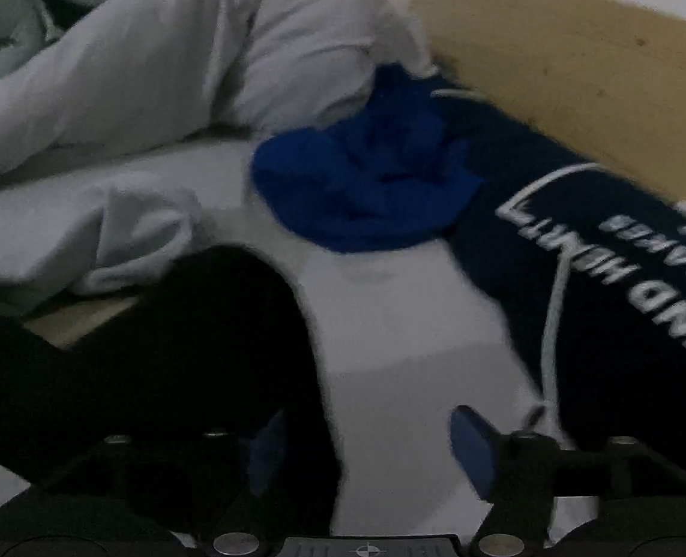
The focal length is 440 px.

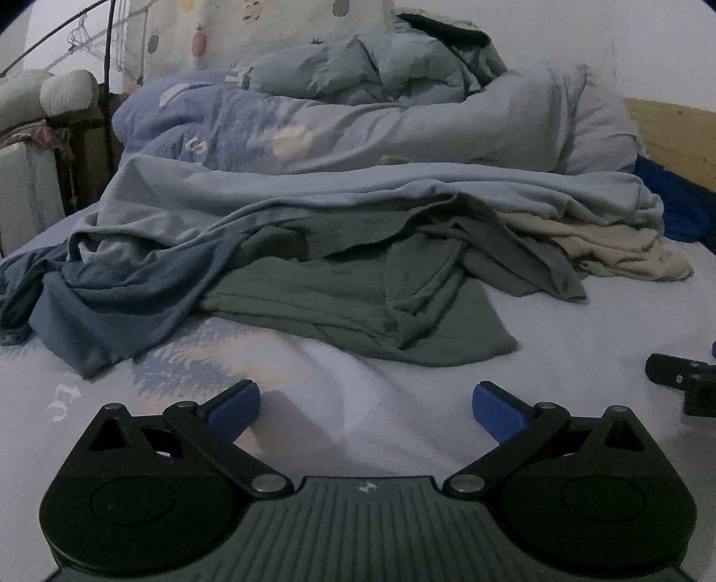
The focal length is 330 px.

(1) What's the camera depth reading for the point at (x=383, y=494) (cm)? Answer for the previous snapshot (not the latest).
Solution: 23.8 cm
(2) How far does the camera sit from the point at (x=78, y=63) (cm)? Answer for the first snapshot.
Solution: 49.2 cm
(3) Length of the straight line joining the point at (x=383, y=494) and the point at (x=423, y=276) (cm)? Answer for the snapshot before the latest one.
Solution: 25.7 cm
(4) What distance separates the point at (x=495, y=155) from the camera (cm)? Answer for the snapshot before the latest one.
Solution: 56.3 cm
